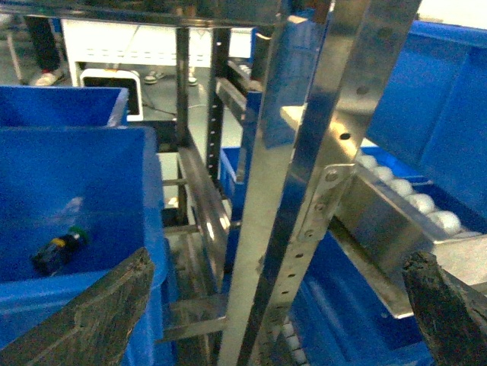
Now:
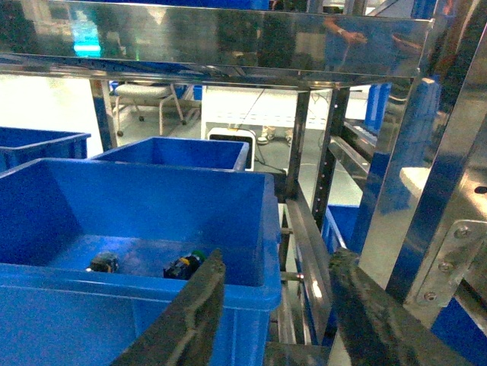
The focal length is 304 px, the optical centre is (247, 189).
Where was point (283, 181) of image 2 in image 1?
[172, 128]
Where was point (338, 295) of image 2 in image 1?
on the gripper
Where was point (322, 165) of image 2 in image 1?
[211, 109]
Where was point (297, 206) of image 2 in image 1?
[190, 154]
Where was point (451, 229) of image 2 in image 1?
[323, 174]
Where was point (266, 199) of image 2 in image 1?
[147, 158]
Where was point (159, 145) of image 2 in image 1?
[10, 97]
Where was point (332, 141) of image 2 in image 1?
[217, 83]
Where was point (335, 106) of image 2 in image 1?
[219, 43]
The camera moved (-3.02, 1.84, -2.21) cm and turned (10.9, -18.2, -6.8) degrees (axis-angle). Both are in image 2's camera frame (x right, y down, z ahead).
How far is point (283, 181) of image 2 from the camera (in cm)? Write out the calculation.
Same point in image 1: (172, 128)
Lens distortion: small
Corrected for the turn = (172, 128) rotated by (-10.9, 18.2, 6.8) degrees = (275, 185)
Shift in x = 275 - 283 = -8 px, too small to triangulate
Estimated depth ≈ 110.0 cm
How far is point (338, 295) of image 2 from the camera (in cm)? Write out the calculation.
Same point in image 1: it moves with the camera, so can't triangulate
Estimated depth ≈ 8.8 cm
